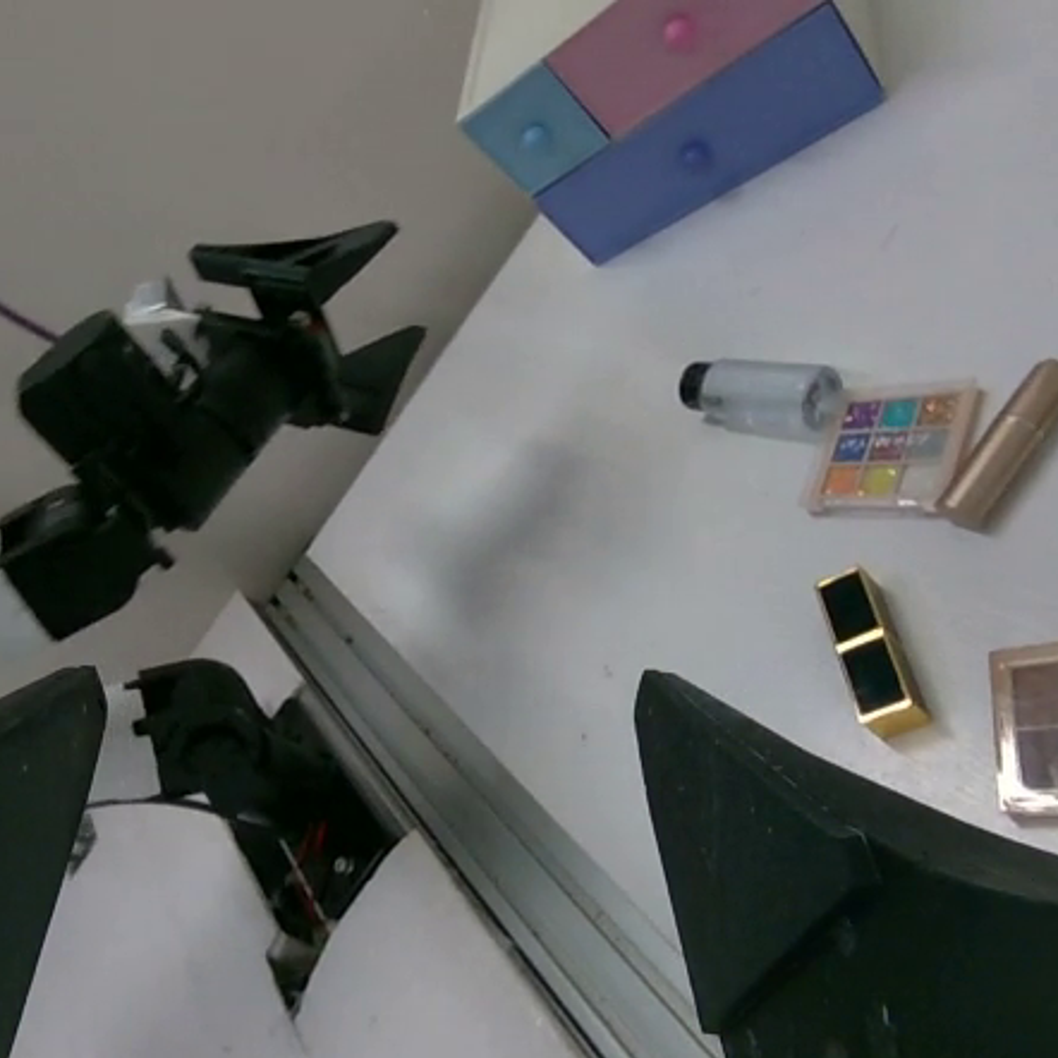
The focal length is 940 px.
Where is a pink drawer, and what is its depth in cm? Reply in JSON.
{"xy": [649, 49], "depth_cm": 58.5}
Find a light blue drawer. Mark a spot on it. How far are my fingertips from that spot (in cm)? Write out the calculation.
Where the fingertips would meet: pixel (364, 689), depth ~ 14.9 cm
Light blue drawer: pixel (537, 132), depth ~ 64.8 cm
Forward = object depth - fingertip depth = 64.8 - 14.9 = 49.9 cm
Right of the fingertips ~ 10.0 cm
Down from the fingertips ~ -32.1 cm
Straight-line distance = sqrt(forward**2 + right**2 + down**2) = sqrt(49.9**2 + 10.0**2 + (-32.1)**2) = 60.2 cm
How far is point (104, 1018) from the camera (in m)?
0.762
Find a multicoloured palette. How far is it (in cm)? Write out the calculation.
Pixel: (894, 448)
Edge pixels: (827, 447), (965, 447)
Apparent span = 965 - 827 = 138 px
Actual span ~ 6.6 cm
Distance from the camera = focal length * actual span / apparent span = 940 * 6.6 / 138 = 45.0 cm
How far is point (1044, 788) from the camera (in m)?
0.348
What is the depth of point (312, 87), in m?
0.781
